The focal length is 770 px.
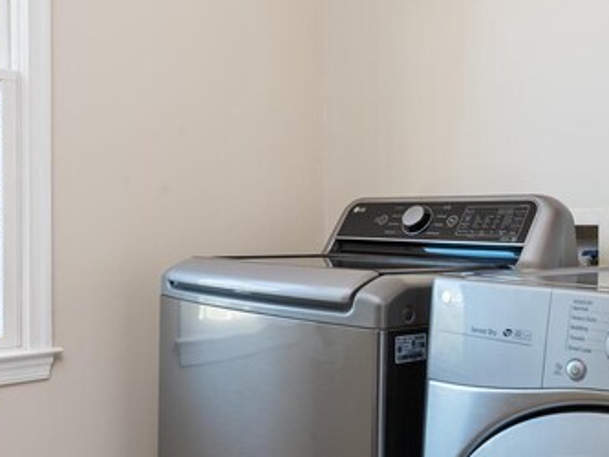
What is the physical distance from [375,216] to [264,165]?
0.50 metres

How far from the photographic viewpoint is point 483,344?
1.10 meters

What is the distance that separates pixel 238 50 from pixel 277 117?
0.24 metres

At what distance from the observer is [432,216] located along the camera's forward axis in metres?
1.78

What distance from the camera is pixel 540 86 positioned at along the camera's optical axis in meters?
1.95

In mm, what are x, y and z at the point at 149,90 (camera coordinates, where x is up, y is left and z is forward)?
(361, 407, 1996)

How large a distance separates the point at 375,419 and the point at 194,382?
0.49 metres

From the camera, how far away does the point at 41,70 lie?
69.6 inches

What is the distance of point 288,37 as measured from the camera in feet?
7.75

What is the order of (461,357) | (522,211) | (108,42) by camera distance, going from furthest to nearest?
1. (108,42)
2. (522,211)
3. (461,357)

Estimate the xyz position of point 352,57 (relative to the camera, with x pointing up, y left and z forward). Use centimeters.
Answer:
(52, -14, 238)

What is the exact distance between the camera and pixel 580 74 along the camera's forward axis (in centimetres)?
188

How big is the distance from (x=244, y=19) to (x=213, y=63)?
184 mm

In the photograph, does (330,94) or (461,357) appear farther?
(330,94)

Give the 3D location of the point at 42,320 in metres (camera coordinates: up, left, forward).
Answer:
(-0.22, 0.61, 1.77)

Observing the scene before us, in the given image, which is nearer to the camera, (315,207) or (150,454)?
(150,454)

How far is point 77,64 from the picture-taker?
1.85 m

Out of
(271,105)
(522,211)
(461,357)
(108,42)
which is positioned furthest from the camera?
(271,105)

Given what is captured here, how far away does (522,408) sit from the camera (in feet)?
3.44

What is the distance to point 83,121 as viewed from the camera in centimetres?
186

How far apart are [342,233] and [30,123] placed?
2.63ft

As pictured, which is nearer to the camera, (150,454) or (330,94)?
(150,454)

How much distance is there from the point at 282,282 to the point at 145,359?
0.74 meters
